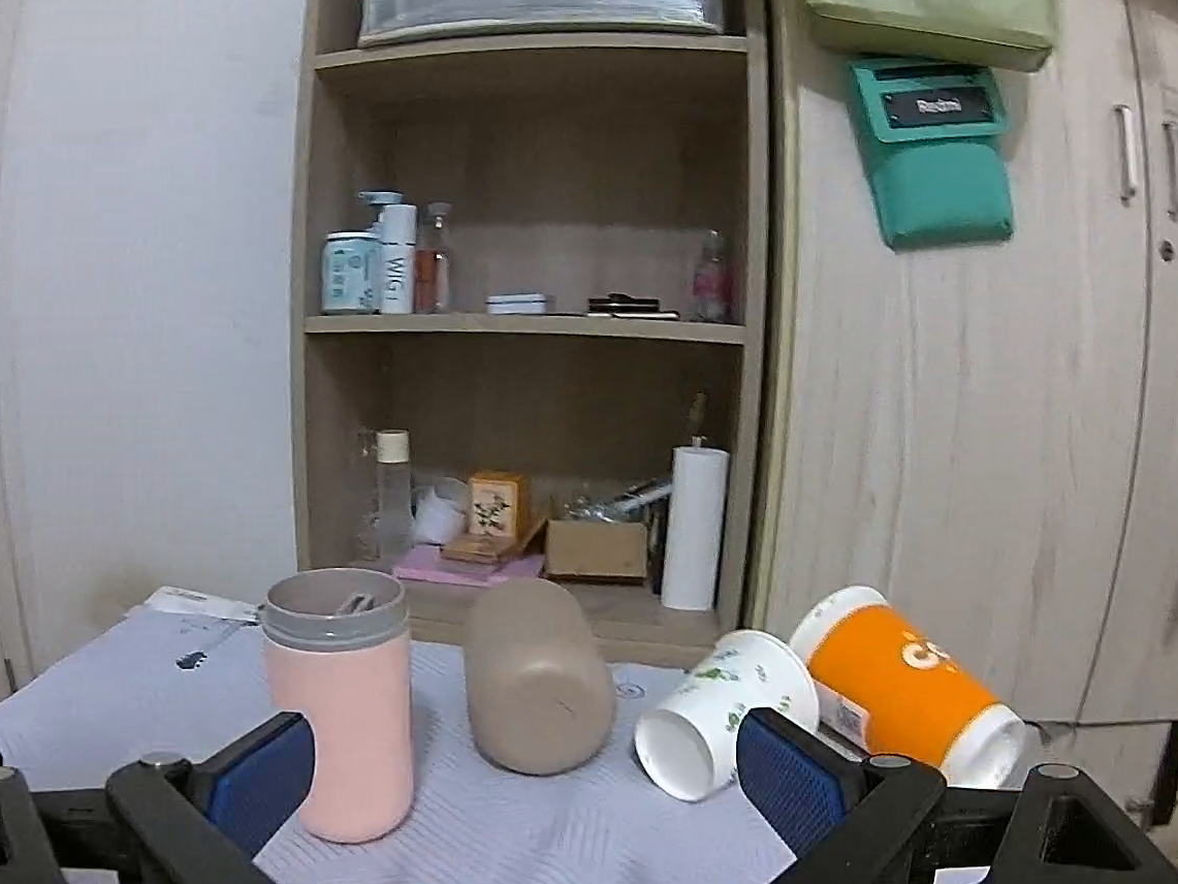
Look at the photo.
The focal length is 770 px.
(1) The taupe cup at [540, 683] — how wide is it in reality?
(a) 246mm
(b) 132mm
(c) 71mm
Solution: (c) 71mm
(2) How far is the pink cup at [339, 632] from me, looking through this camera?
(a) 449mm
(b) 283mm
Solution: (b) 283mm
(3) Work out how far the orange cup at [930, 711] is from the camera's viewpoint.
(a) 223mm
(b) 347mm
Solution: (b) 347mm
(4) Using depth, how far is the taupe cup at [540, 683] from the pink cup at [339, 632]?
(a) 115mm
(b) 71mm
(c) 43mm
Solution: (a) 115mm
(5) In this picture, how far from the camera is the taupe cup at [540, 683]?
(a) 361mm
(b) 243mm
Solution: (a) 361mm
